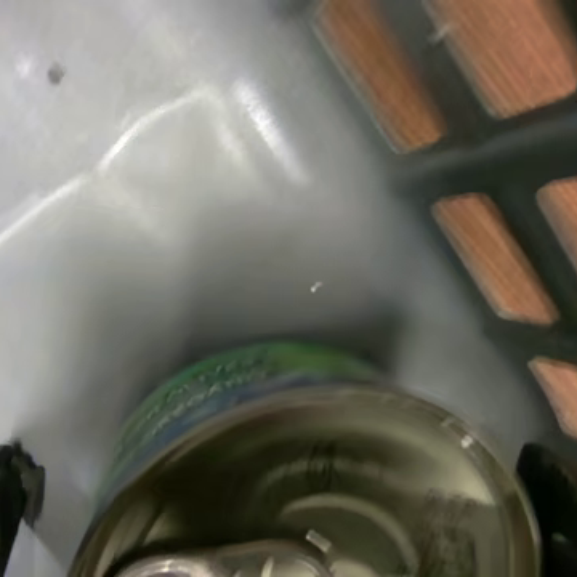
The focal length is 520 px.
Prompt: The can near x=276, y=449 is the target. How far do I shift sideways and vertically to align? Roughly is fine.
Response: Right: 0.00 m and up: 0.02 m

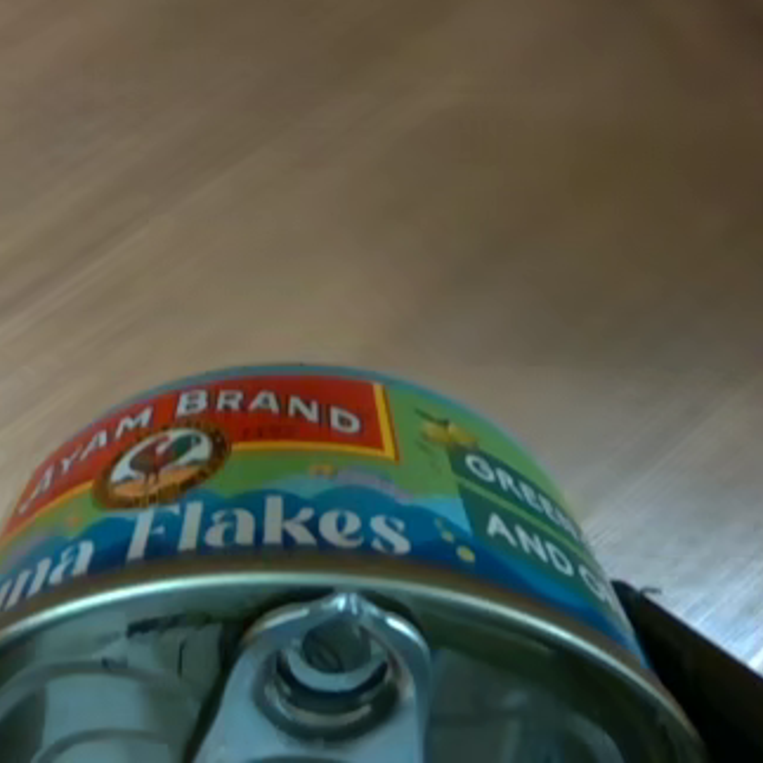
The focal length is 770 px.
Prompt: The can is the target. How far do I shift sideways and vertically to align?
[1] left: 0.00 m and down: 0.03 m [2] left: 0.00 m and up: 0.03 m
Response: [2] left: 0.00 m and up: 0.03 m

